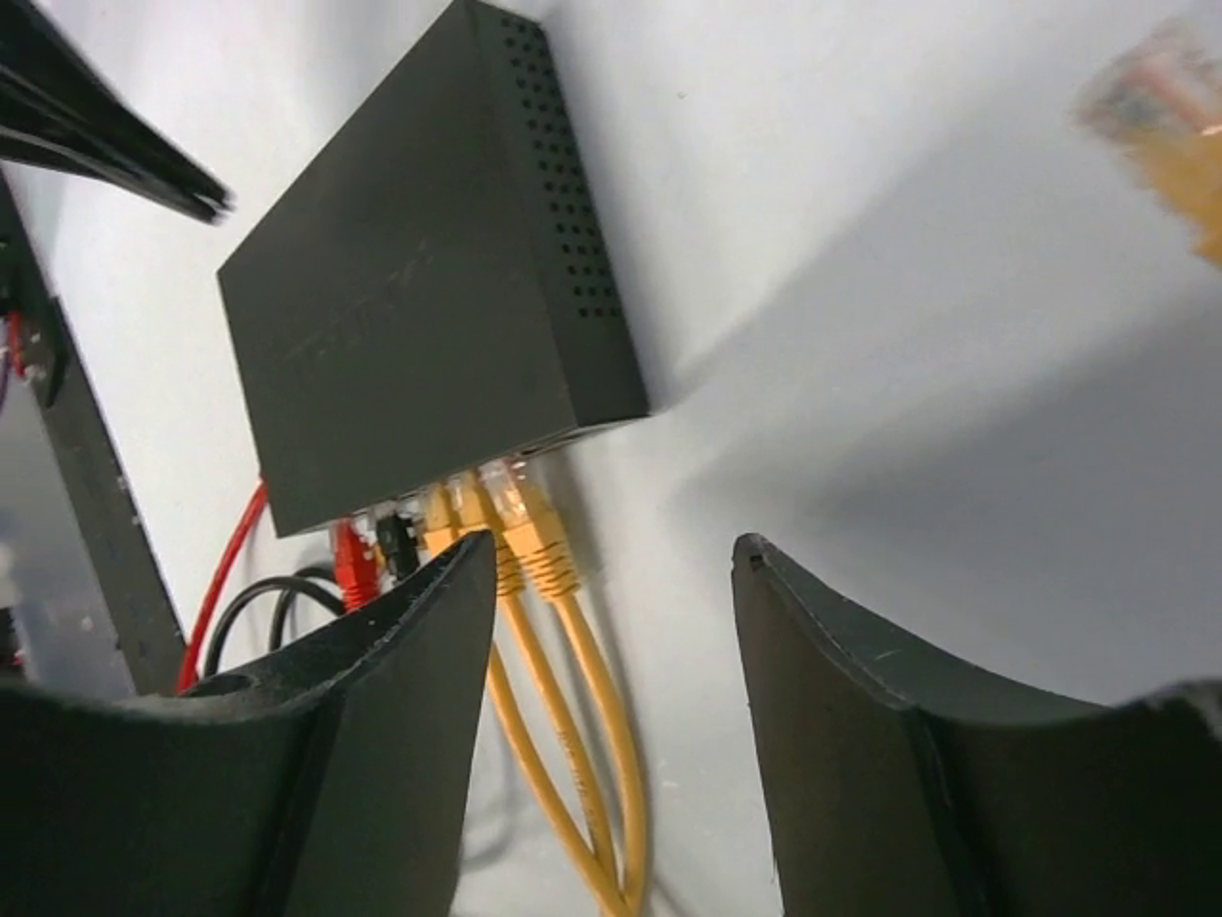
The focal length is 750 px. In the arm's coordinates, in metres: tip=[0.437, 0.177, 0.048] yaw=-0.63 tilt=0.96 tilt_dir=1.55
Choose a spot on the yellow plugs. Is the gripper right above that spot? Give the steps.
Yellow plugs: pixel (516, 518)
Where the gripper would land: (702, 519)
Error right in the image ≈ -0.050 m
Error up in the image ≈ -0.004 m
Image right, in the arm's axes = (cos(yaw), sin(yaw)) = (cos(-0.63), sin(-0.63)) = (0.808, -0.589)
Image up, in the arm's axes = (-sin(yaw), cos(yaw)) = (0.589, 0.808)
Move = error right × image right + error up × image up = -0.050 × (0.808, -0.589) + (-0.004) × (0.589, 0.808) = (-0.043, 0.026) m
New position = tip + move = (0.437, 0.177) + (-0.043, 0.026) = (0.394, 0.203) m
Length of the move = √((-0.043)² + 0.026²) = 0.050 m
Lined up (within 0.02 m)? 0.050 ≥ 0.02, so no
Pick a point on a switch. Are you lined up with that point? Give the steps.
Switch: pixel (411, 287)
Where the gripper would land: (702, 519)
Error right in the image ≈ -0.074 m
Error up in the image ≈ 0.056 m
Image right, in the arm's axes = (cos(yaw), sin(yaw)) = (cos(-0.63), sin(-0.63)) = (0.808, -0.589)
Image up, in the arm's axes = (-sin(yaw), cos(yaw)) = (0.589, 0.808)
Move = error right × image right + error up × image up = -0.074 × (0.808, -0.589) + 0.056 × (0.589, 0.808) = (-0.027, 0.089) m
New position = tip + move = (0.437, 0.177) + (-0.027, 0.089) = (0.410, 0.266) m
Length of the move = √((-0.027)² + 0.089²) = 0.093 m
Lined up (within 0.02 m)? 0.093 ≥ 0.02, so no
